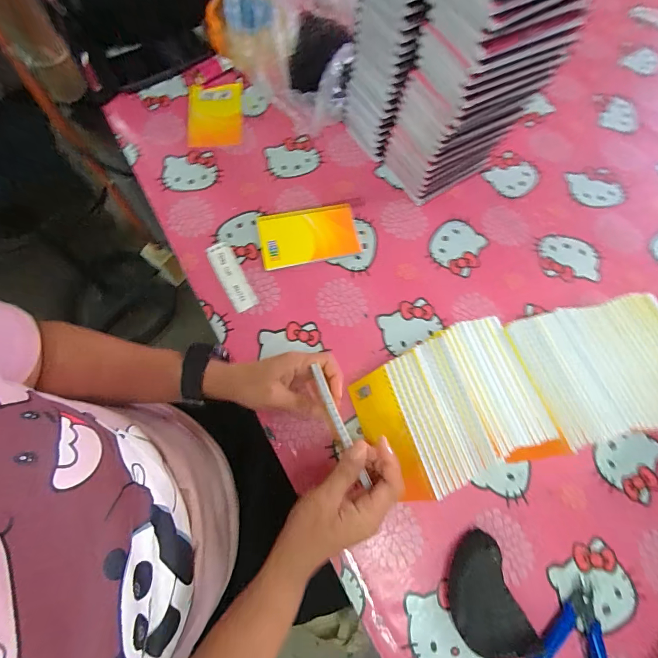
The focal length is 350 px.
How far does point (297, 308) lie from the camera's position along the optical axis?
0.451 m

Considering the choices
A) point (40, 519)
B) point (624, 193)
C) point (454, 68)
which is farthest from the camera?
point (624, 193)

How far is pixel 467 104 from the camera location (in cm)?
36.8

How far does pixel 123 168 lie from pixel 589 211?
2.622 feet

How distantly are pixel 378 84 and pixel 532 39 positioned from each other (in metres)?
0.175

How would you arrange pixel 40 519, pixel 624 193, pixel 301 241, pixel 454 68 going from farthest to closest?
pixel 624 193 → pixel 301 241 → pixel 454 68 → pixel 40 519

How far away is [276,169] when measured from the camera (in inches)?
20.65

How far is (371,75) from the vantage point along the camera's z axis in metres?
0.452

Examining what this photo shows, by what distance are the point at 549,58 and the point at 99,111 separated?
64.3 cm

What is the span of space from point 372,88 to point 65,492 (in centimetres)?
53.3

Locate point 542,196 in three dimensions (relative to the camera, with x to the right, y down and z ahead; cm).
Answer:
(31.6, -19.6, 51.8)

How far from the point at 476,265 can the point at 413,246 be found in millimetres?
89

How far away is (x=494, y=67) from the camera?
13.49 inches

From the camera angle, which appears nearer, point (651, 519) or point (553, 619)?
point (553, 619)

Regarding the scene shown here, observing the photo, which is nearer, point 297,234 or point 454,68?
point 454,68

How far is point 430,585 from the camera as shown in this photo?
0.353 metres

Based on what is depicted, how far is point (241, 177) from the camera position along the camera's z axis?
1.702 feet

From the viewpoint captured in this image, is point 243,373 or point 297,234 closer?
point 243,373

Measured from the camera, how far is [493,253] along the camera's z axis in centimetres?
48.4

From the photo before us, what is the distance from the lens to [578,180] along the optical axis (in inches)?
20.78

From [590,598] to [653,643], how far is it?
66mm

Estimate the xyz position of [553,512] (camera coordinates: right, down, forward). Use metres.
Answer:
(0.242, 0.197, 0.377)

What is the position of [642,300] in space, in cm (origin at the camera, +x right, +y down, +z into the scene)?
(33.3, -3.1, 37.2)
